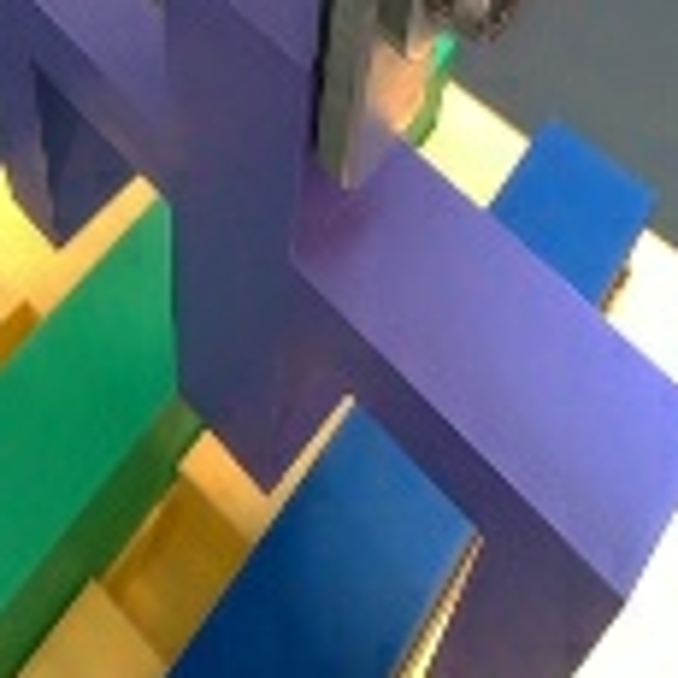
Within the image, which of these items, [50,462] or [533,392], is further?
[50,462]

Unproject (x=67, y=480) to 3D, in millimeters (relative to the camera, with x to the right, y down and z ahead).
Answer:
(-65, 25, 218)

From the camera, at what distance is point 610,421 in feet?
0.497

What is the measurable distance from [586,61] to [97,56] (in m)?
0.310

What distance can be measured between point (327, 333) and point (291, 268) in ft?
0.034

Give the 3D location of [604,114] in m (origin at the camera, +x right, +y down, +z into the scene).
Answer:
(0.115, -0.075, 0.417)

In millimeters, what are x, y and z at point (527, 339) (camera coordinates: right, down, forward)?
(30, 0, 156)

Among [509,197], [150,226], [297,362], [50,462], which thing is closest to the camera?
[297,362]

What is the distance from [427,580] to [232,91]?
10.9cm

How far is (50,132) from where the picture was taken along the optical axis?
0.209 m

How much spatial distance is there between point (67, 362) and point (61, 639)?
0.051 m

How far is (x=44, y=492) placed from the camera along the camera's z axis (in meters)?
0.216

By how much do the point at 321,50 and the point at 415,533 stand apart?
116 millimetres

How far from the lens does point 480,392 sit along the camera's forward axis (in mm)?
151

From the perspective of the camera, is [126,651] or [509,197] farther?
[509,197]

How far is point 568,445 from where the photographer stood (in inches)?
5.87

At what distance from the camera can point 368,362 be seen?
0.155 metres

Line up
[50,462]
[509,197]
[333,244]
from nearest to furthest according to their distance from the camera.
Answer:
[333,244] < [50,462] < [509,197]

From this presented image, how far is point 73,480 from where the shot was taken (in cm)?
21.8

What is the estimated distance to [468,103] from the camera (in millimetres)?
327

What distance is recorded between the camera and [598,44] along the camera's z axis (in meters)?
0.439

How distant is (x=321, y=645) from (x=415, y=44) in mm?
120

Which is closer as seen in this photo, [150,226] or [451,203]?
[451,203]
